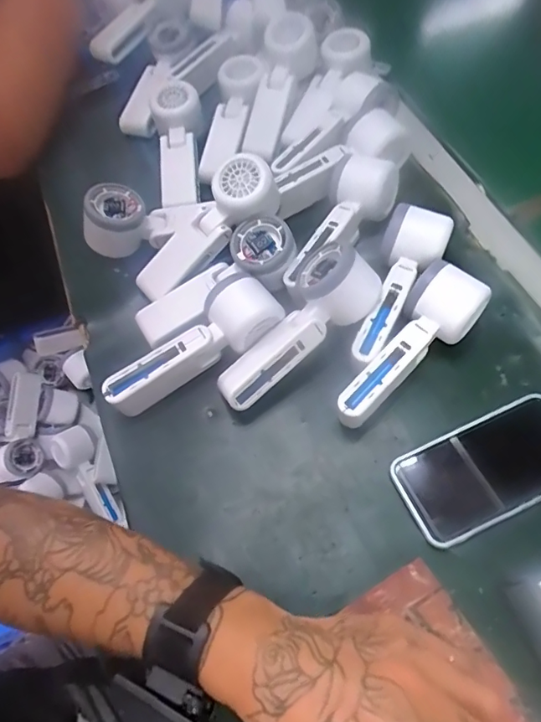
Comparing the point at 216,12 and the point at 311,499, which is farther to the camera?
the point at 216,12

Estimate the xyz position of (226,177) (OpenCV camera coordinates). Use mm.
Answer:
(-39, -162, 435)

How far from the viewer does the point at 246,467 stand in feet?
1.340

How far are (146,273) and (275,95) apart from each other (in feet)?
0.833

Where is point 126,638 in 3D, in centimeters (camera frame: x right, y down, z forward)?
(-8.3, 16.1, 28.5)

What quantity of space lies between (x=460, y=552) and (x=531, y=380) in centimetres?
15.9

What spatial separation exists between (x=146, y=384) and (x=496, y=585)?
12.10 inches

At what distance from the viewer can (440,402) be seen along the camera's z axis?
0.414m

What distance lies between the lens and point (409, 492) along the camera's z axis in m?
0.387

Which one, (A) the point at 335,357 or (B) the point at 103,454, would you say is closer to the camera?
(A) the point at 335,357

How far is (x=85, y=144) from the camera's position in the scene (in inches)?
22.43

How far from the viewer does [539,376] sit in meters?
0.420

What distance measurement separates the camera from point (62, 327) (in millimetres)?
799

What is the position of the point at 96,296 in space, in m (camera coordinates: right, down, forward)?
(-0.183, -0.068, 0.518)

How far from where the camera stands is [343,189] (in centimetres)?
47.7

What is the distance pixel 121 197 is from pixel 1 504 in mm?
294

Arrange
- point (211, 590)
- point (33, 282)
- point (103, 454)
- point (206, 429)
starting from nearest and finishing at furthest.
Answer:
point (211, 590) → point (206, 429) → point (33, 282) → point (103, 454)

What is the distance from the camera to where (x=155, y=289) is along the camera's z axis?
471 millimetres

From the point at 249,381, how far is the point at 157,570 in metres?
0.161

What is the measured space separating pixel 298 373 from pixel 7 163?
0.502 metres

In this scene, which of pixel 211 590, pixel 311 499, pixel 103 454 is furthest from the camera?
pixel 103 454

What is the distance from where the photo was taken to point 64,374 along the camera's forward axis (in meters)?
0.796

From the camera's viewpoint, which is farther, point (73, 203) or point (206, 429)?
point (73, 203)
